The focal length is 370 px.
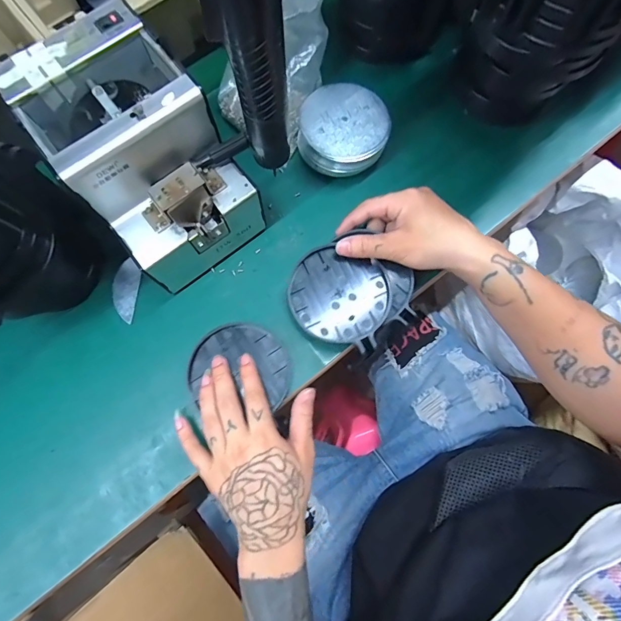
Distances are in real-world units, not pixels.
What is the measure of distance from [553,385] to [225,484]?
31.5 cm

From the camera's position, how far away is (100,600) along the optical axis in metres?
0.336

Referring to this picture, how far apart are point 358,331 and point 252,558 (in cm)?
21.1

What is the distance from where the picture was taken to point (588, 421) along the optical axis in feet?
1.143

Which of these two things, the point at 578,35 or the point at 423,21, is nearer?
the point at 578,35

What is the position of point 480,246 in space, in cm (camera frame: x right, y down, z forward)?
(15.1, -5.7, 33.4)

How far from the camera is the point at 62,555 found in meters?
0.339

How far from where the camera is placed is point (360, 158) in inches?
15.36

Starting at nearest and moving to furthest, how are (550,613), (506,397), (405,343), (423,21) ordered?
(550,613) < (423,21) < (506,397) < (405,343)

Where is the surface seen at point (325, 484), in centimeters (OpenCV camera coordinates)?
(2.0, 23.2, 50.0)

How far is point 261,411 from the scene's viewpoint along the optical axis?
1.115ft

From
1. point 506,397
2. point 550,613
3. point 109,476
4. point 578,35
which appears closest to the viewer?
point 550,613

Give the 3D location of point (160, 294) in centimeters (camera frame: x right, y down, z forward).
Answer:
(-16.1, -1.7, 39.4)

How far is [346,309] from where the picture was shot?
36.8 centimetres

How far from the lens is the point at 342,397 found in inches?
38.62

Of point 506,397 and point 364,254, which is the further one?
point 506,397

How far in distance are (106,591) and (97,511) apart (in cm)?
7.1

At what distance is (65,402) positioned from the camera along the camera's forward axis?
0.373m

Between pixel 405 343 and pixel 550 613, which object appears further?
pixel 405 343

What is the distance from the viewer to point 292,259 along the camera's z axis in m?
0.408

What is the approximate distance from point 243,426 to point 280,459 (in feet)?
0.141

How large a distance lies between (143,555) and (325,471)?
239 mm

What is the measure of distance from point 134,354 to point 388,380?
1.190ft
